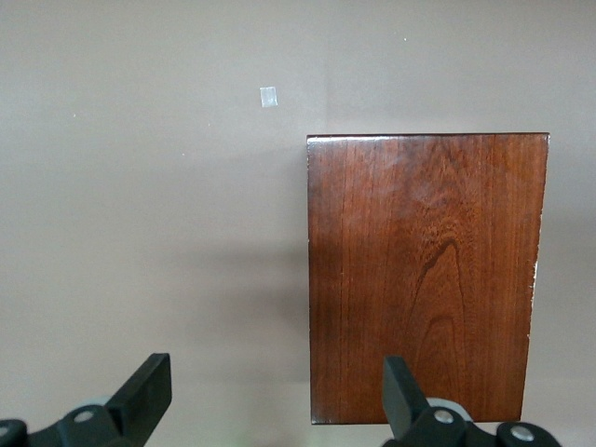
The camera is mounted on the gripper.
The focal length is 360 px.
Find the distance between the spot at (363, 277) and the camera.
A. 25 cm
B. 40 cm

B

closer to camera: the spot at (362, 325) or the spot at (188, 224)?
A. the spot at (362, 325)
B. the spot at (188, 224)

A

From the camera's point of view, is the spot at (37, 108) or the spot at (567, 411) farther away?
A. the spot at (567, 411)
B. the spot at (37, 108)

A

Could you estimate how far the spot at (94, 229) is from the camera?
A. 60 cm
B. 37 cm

A

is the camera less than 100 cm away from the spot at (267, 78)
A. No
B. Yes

B

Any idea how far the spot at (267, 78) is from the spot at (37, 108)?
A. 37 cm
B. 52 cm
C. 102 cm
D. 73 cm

A

